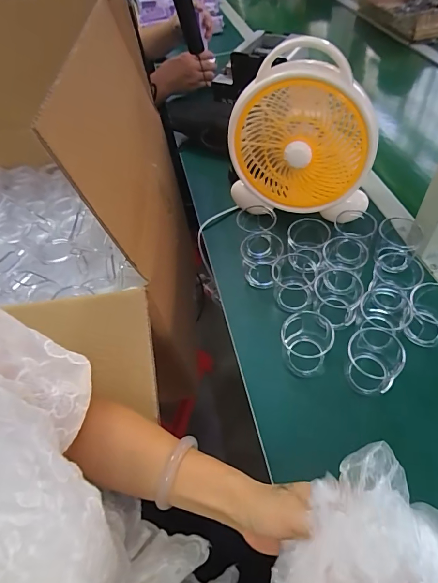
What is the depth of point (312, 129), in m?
0.463
